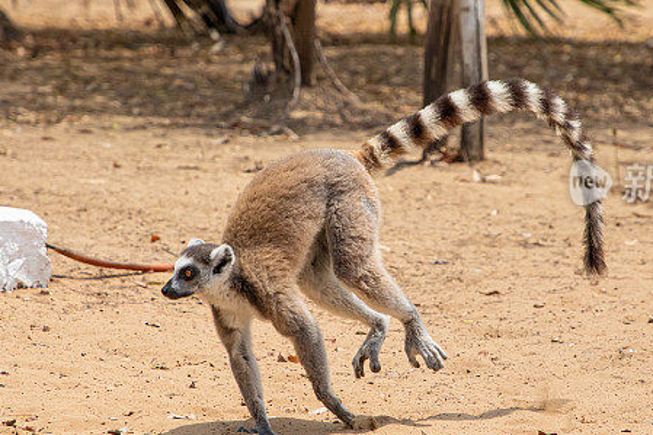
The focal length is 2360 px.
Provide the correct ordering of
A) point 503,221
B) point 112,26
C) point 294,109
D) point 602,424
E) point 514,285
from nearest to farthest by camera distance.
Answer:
point 602,424, point 514,285, point 503,221, point 294,109, point 112,26

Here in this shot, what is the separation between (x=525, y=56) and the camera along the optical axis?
2496 cm

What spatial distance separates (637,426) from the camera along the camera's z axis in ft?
28.2

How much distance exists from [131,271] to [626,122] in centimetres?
852

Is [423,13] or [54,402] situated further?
[423,13]

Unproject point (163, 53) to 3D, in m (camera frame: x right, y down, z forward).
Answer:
(-1.75, -1.76, 25.31)

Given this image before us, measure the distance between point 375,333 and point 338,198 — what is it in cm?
57

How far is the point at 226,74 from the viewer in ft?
75.6

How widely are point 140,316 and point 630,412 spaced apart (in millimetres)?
3040

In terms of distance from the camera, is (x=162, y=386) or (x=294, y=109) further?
(x=294, y=109)

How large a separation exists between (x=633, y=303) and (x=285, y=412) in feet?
9.80

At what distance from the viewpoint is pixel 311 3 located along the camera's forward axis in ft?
65.3

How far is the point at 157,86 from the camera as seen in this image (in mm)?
22067

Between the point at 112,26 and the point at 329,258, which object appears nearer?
the point at 329,258

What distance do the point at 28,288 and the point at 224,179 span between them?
4.34m

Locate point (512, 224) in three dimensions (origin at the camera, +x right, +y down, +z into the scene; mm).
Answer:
(1137, 44, 14433)

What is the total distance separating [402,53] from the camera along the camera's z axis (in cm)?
2516

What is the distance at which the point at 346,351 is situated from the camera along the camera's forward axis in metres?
10.6

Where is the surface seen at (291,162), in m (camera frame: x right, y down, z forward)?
(-0.14, -0.22, 9.46)

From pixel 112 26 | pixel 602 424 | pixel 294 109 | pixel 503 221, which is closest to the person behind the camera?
pixel 602 424

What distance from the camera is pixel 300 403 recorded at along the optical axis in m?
9.43

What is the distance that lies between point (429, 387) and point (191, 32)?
1801cm

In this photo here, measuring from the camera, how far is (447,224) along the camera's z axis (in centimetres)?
1434
